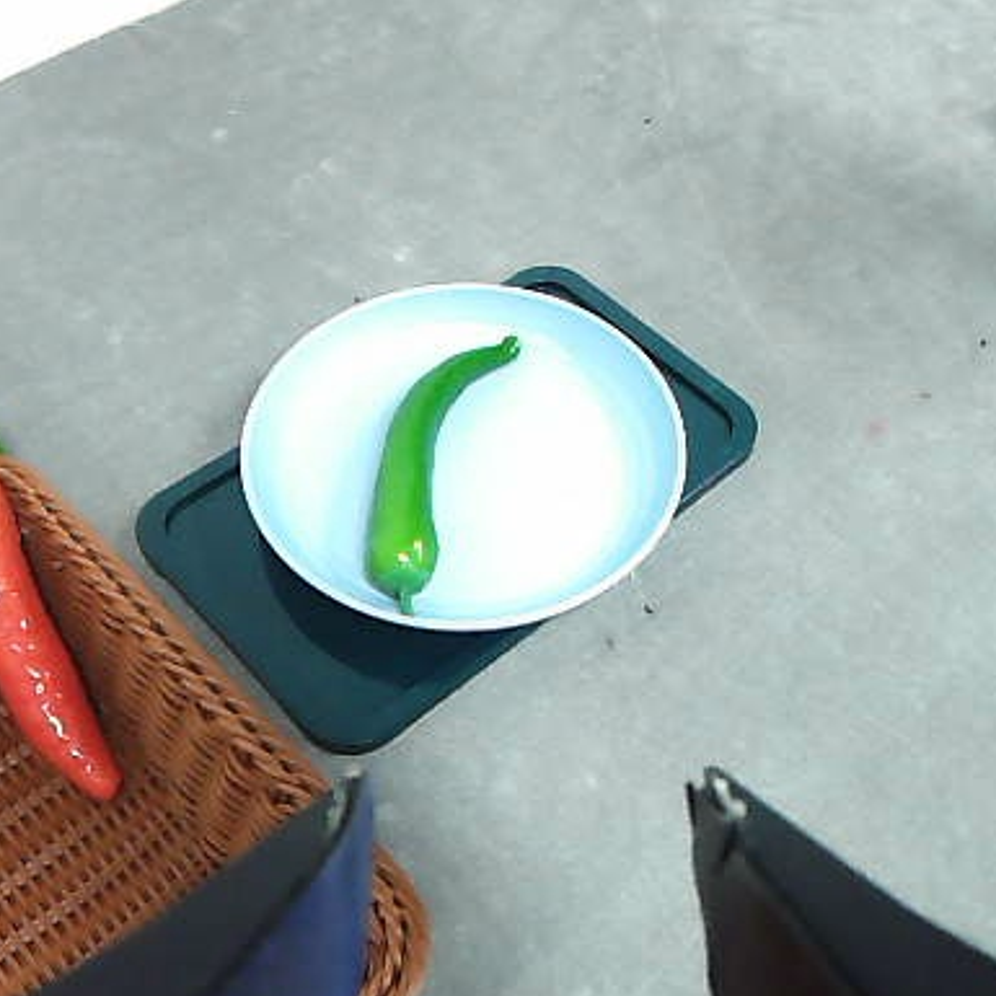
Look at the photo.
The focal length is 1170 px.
How far am I from the pepper seen at [399, 521], measured at the fingertips?
Answer:
15.0 in
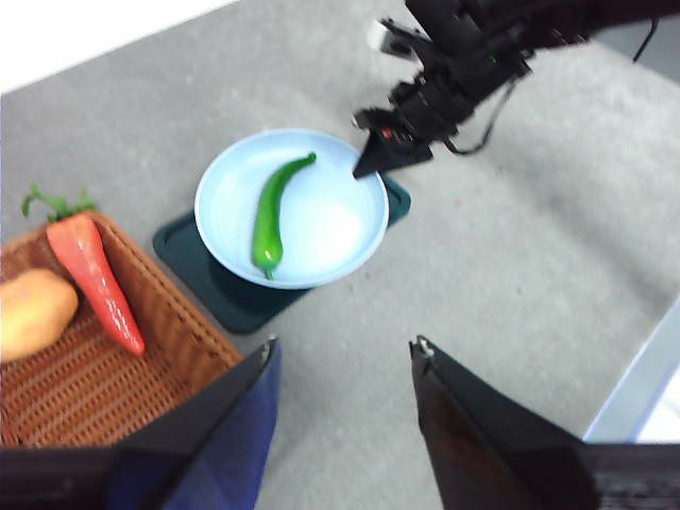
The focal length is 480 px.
How far am I from the dark-green tray seen at [244, 305], measured at the fingertips?
Answer:
14.4 in
